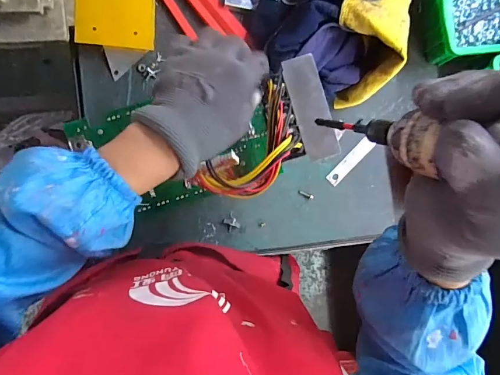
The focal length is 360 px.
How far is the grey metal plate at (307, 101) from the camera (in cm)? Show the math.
Opposite edges: (295, 57), (326, 158)
Actual size ≈ 12.7 cm
Size in the image = √((326 - 295)² + (158 - 57)²) = 106 px
Depth = focal length × actual size / size in the image = 360 × 12.7 / 106 = 43.1 cm
